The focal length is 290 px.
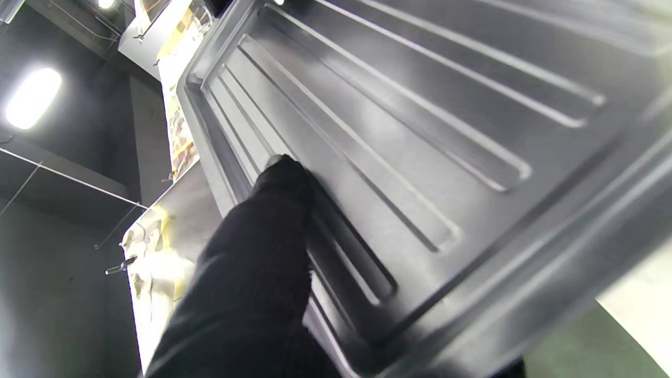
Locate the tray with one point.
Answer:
[420, 132]

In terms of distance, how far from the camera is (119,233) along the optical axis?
10.382ft

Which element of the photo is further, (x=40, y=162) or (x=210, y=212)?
(x=40, y=162)

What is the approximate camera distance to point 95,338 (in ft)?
8.384

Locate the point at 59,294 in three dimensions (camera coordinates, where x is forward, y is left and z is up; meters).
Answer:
(2.503, 2.402, -0.832)

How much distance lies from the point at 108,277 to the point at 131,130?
1.904 metres

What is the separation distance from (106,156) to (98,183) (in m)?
1.041

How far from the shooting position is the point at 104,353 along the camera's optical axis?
8.364 ft

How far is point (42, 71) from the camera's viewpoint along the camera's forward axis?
2955 millimetres

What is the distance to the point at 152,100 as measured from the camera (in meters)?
4.405

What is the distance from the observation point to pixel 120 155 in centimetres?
361.2

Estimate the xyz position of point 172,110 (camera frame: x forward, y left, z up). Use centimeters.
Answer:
(186.3, 102.7, 58.9)

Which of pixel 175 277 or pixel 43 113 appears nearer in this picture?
pixel 175 277

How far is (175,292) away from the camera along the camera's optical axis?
0.871m

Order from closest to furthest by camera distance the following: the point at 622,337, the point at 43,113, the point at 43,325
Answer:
the point at 622,337 < the point at 43,325 < the point at 43,113

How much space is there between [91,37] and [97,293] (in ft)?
11.879

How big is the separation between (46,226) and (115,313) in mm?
1073

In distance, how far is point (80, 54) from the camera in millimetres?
4007
